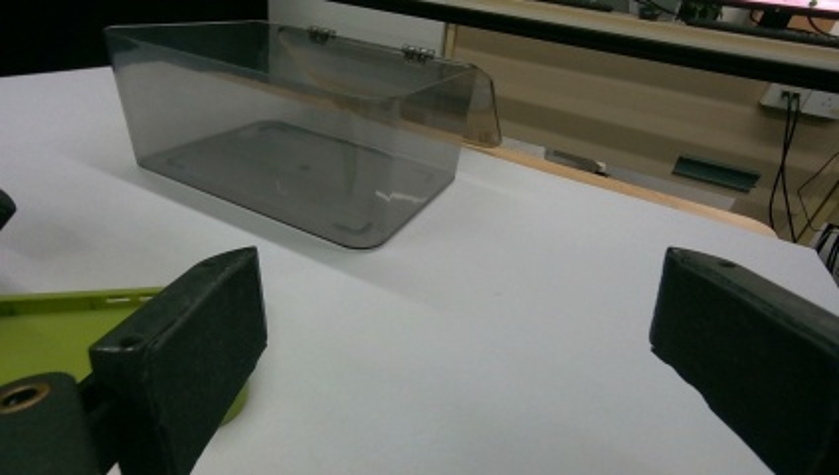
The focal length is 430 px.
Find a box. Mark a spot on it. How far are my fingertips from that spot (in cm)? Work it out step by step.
Where the fingertips would meet: at (452, 262), depth ≈ 11.2 cm
Box: at (309, 123), depth ≈ 24.5 cm
Forward = object depth - fingertip depth = 24.5 - 11.2 = 13.3 cm
Right of the fingertips ≈ -7.1 cm
Down from the fingertips ≈ -7.1 cm
Total distance = sqrt(forward^2 + right^2 + down^2) = sqrt(13.3^2 + (-7.1)^2 + (-7.1)^2) = 16.7 cm
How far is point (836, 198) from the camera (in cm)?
115.1
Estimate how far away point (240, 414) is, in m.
0.17
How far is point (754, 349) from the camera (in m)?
0.07
